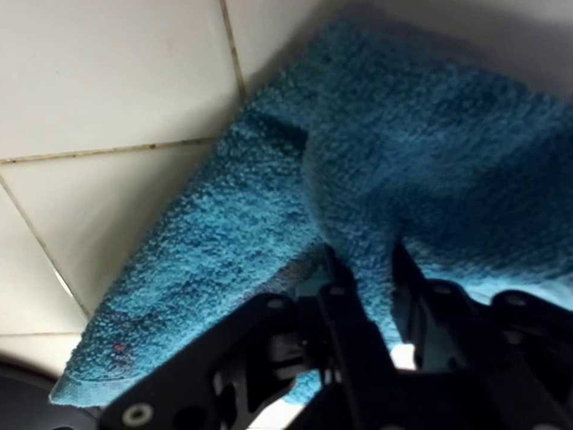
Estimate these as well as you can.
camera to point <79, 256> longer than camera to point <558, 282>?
Yes.
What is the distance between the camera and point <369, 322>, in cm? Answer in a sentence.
Relative to the camera, point <369, 322> sits at a depth of 10.4 cm.
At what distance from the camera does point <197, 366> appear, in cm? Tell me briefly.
Looking through the camera, point <197, 366> is about 9.5 cm away.
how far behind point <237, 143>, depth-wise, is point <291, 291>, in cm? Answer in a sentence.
The depth of point <291, 291> minus the depth of point <237, 143> comes out to 3.1 cm.
